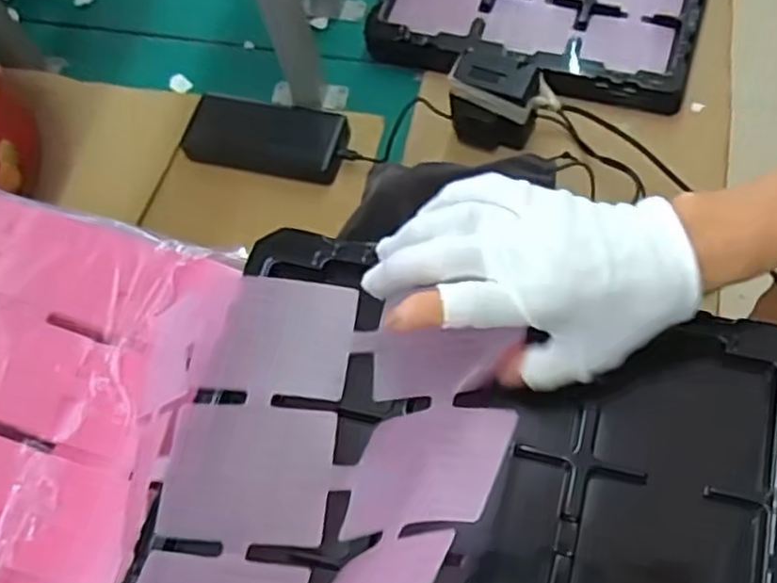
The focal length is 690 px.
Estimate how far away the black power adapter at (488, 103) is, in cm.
67.7
